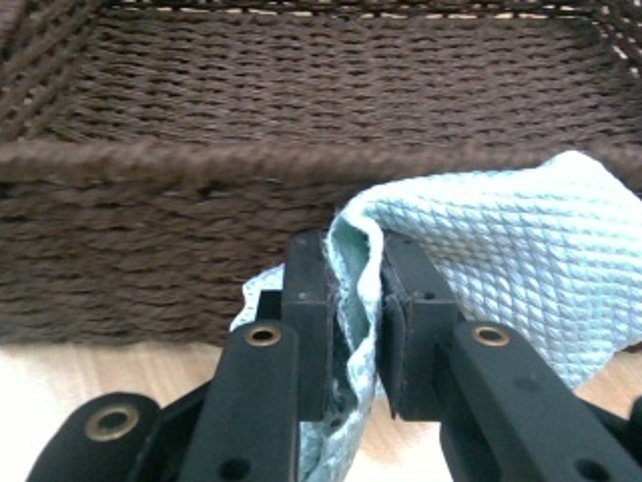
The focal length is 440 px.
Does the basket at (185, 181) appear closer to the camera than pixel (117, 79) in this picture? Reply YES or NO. YES
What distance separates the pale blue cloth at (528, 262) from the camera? 8.9 cm
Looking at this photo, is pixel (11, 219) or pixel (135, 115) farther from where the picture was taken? Pixel (135, 115)
